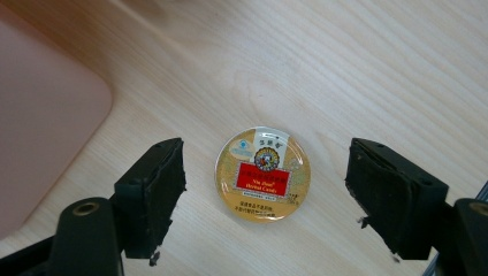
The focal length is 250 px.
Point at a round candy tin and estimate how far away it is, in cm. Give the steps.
Location: (262, 166)
Endpoints: (223, 200), (301, 149)
Apparent size = √((301 − 223)² + (200 − 149)²) = 93 px
Physical size ≈ 6.7 cm
Depth = focal length × physical size ÷ apparent size = 250 × 6.7 ÷ 93 = 18.0 cm
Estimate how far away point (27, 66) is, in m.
0.110
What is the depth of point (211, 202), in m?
0.203
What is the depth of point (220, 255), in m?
0.202
